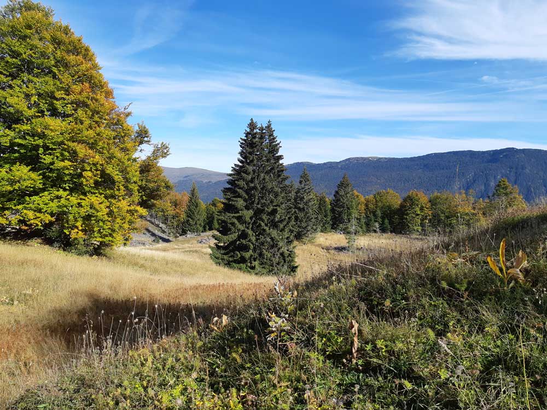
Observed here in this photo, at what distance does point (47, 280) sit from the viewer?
8766 mm

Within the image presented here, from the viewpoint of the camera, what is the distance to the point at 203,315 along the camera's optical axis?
5.94 m

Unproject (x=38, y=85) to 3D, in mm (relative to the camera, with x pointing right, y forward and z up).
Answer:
(-11092, 13344, 5643)

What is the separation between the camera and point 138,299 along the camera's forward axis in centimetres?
792

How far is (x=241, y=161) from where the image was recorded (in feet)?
72.1

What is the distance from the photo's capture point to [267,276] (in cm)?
1717

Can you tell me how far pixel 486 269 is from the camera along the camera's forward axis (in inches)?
131

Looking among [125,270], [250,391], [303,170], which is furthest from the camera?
[303,170]

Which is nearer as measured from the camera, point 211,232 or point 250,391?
point 250,391

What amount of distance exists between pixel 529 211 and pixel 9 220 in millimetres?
19662

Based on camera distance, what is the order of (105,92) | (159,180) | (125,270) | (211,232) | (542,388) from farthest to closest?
(211,232) → (159,180) → (105,92) → (125,270) → (542,388)

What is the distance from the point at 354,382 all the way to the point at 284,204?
22.3 metres

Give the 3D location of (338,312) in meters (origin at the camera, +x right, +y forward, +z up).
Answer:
(0.74, 3.23, -1.23)

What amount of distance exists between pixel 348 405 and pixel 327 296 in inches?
59.0

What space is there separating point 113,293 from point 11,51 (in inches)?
531

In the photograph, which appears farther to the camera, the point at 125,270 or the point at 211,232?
the point at 211,232

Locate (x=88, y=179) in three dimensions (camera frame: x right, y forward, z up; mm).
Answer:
(-8925, 13664, 1230)

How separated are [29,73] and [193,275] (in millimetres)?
13136

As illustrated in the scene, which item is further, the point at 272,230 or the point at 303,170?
the point at 303,170

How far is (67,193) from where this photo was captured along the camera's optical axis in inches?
549

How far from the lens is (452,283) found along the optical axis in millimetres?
3238

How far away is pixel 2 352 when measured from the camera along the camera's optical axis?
4.71 metres

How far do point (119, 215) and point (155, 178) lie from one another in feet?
17.8
